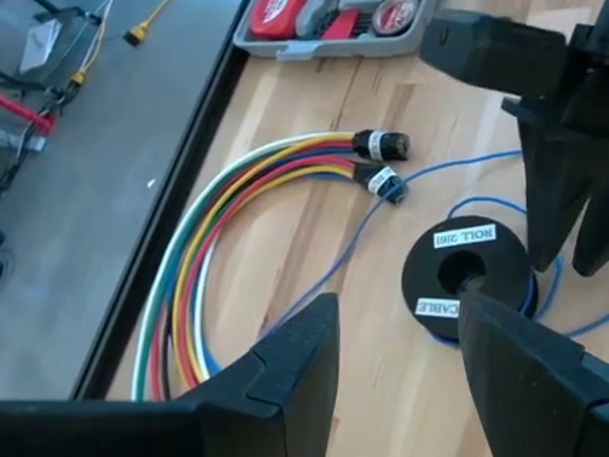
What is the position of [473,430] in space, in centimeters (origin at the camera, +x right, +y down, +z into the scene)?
(9.1, 10.8, 23.6)

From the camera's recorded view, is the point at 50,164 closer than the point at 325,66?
No

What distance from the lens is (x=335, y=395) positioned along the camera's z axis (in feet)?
0.31

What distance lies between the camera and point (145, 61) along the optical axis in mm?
2421

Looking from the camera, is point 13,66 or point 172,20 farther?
point 13,66

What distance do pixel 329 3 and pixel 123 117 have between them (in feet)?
7.06

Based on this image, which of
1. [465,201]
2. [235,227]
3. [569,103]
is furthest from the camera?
[235,227]

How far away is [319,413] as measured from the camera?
0.08 m

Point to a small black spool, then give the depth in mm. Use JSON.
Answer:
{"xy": [461, 269], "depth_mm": 253}

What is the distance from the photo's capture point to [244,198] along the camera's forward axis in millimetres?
391

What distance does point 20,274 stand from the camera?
91.34 inches

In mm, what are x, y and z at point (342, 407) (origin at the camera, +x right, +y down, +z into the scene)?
(24, 112, 283)

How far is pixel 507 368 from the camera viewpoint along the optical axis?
2.91 inches

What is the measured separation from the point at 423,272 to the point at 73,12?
10.747 feet

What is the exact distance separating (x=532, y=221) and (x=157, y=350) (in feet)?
1.01

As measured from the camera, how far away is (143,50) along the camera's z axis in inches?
97.92

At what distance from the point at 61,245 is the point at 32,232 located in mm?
328

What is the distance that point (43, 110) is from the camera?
277.6 centimetres
